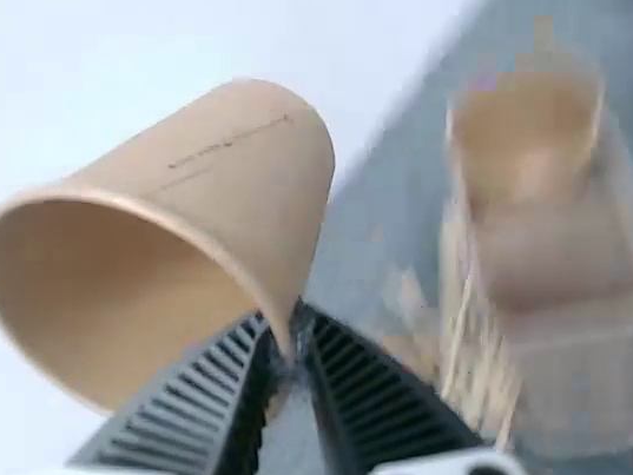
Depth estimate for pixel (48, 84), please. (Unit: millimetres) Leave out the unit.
435
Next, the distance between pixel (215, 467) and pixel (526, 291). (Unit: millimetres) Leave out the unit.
329
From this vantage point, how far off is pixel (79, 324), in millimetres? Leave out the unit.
150
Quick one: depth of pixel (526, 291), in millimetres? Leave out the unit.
370
